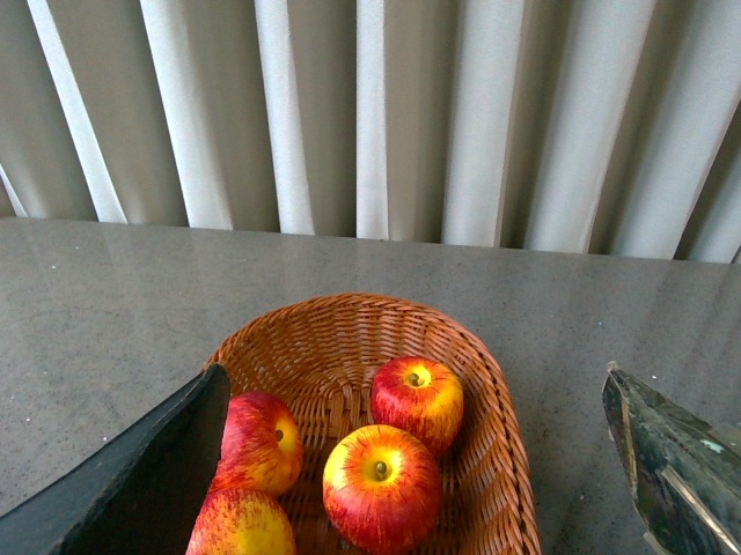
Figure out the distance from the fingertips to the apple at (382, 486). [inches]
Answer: 7.4in.
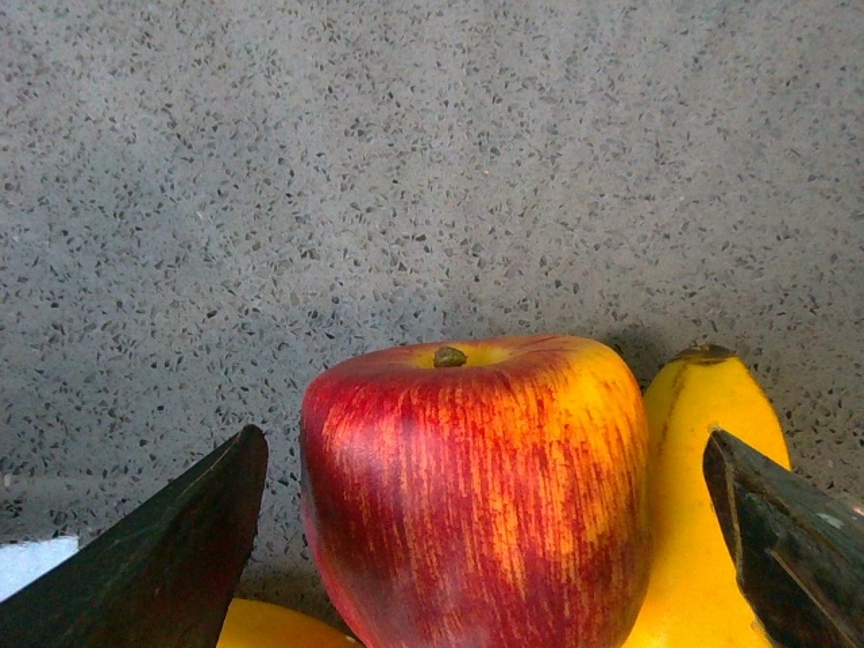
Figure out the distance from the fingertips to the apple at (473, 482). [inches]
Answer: 0.9in.
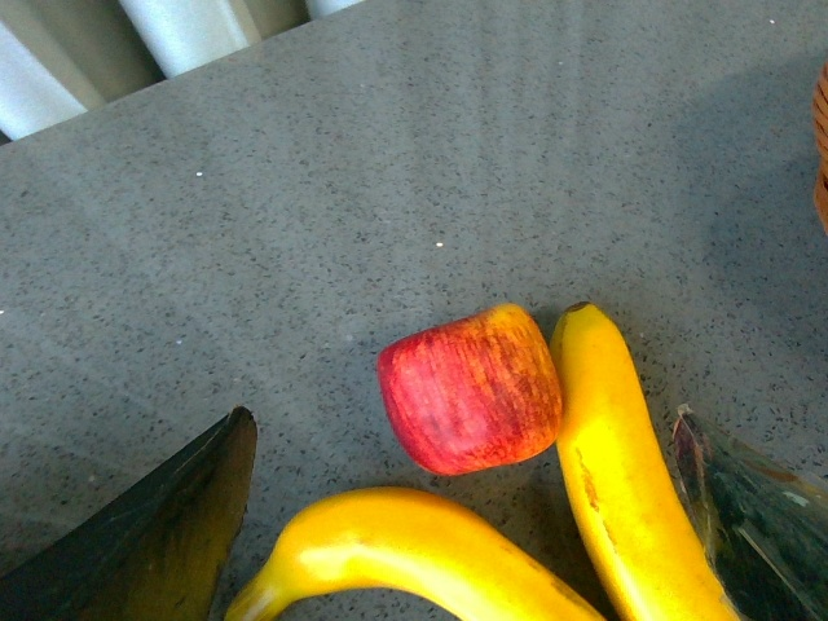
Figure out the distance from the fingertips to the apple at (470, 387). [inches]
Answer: 3.2in.
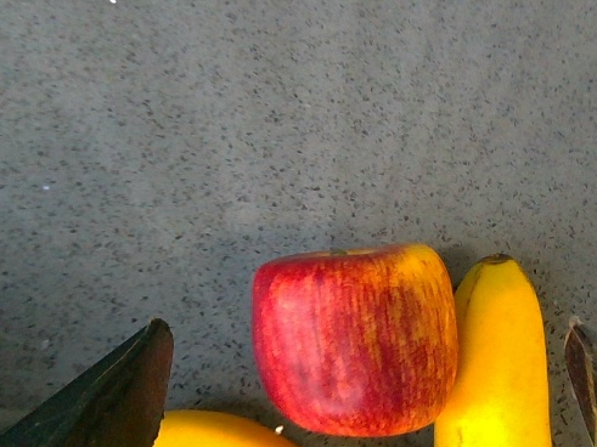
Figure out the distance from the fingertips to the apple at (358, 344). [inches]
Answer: 1.5in.
